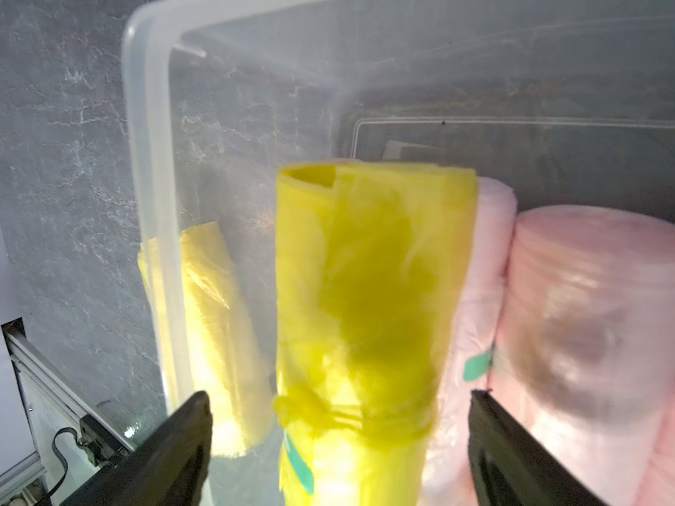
Robot, how far forward along the tool axis is the yellow roll located at column 228, row 366 from your fingertips? Roughly is fine. It's 71 millimetres.
How far is the pink cylindrical plastic trash-bag roll located at column 606, row 276 from the fingertips, broken down into sideways, up-down and forward-back? Roughly is fine. It needs 68 millimetres to the right, 44 millimetres up and 4 millimetres forward.
How far off is the green label located at column 302, row 470 from the fingertips in each gripper direction? Roughly is fine. Looks like 10 millimetres to the left, 10 millimetres down and 10 millimetres back.
The yellow roll located at column 228, row 366 on the left side of the tool? Answer yes or no. Yes
